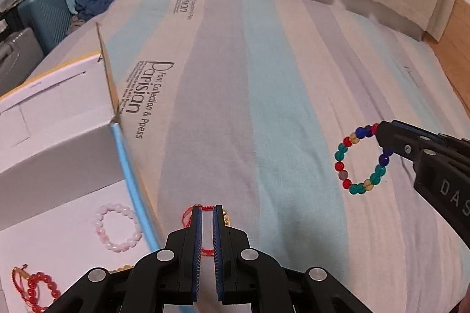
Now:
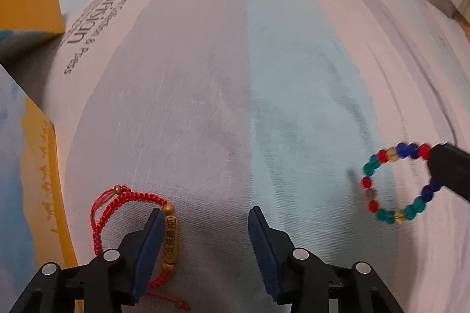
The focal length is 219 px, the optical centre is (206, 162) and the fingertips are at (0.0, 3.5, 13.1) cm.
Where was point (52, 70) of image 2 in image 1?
[123, 134]
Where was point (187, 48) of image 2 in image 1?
[216, 125]
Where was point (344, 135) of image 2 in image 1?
[307, 171]
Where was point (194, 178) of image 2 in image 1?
[231, 200]
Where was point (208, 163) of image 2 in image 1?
[237, 192]
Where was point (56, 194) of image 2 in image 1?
[152, 215]
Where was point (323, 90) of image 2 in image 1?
[296, 145]
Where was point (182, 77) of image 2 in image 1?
[217, 145]
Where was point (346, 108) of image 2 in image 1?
[309, 154]
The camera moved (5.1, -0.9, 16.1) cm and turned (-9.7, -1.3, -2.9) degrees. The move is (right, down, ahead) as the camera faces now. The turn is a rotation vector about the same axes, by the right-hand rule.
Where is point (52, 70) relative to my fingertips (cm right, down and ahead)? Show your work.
Match in image 1: (123, 134)
Lens distortion: too large to triangulate
Depth ≈ 20.0 cm
Right of the camera ≈ -18.8 cm
Down from the camera ≈ -11.1 cm
From the fingertips = (right, down, depth) − fingertips = (-18.8, -11.1, 20.0) − (0.0, 3.5, 13.1) = (-18.8, -14.6, 6.9) cm
If I closed now, would that point be between the fingertips? no
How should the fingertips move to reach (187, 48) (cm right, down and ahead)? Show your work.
Match in image 1: (216, 125)
Lens distortion: too large to triangulate
Depth ≈ 20.6 cm
Right of the camera ≈ -2.0 cm
Down from the camera ≈ -11.8 cm
From the fingertips = (right, down, depth) − fingertips = (-2.0, -11.8, 20.6) − (0.0, 3.5, 13.1) = (-2.0, -15.3, 7.5) cm
If I closed now, would that point be between the fingertips? no
